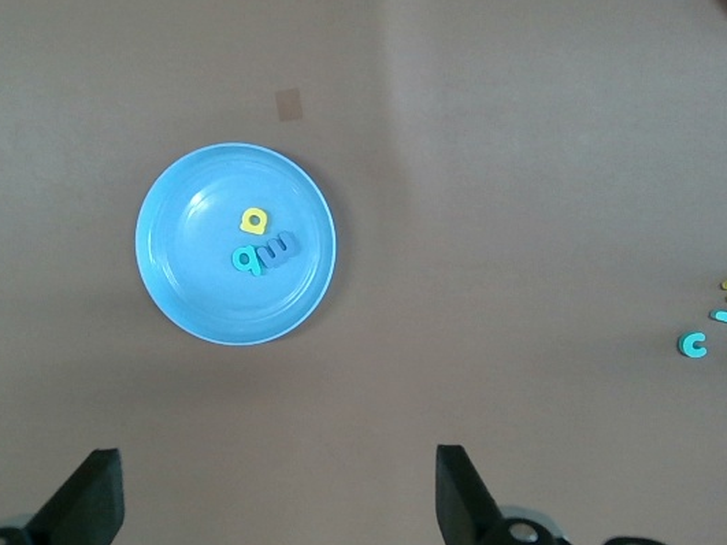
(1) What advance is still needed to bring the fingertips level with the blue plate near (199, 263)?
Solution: 380mm or so.
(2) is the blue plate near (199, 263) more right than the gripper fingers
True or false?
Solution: False
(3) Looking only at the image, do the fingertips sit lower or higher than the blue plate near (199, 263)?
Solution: In the image, the fingertips appear lower than the blue plate near (199, 263).
